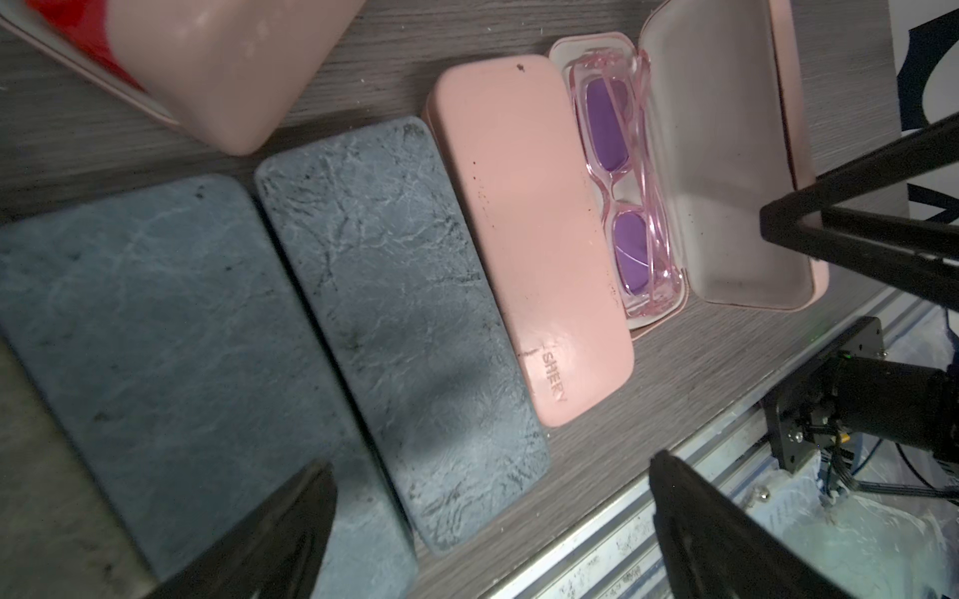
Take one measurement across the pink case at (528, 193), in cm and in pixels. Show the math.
Real size ~ 15.8 cm
Edge pixels: (479, 62), (606, 396)
Apparent size = sqrt((606 - 479)**2 + (396 - 62)**2) = 357 px
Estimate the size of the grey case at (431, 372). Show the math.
Real size ~ 15.3 cm
Edge pixels: (333, 137), (493, 518)
Apparent size = sqrt((493 - 333)**2 + (518 - 137)**2) = 413 px
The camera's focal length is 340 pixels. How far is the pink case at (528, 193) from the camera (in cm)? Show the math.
Distance from the camera = focal length * real size / apparent size = 340 * 15.8 / 357 = 15.0 cm
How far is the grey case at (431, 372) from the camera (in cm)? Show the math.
Distance from the camera = focal length * real size / apparent size = 340 * 15.3 / 413 = 12.6 cm
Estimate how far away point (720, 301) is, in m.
0.21
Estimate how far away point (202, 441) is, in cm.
10.1
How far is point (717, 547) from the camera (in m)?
0.07
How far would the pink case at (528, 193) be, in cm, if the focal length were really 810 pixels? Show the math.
Distance from the camera = focal length * real size / apparent size = 810 * 15.8 / 357 = 35.8 cm
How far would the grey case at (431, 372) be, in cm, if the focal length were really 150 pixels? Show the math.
Distance from the camera = focal length * real size / apparent size = 150 * 15.3 / 413 = 5.6 cm
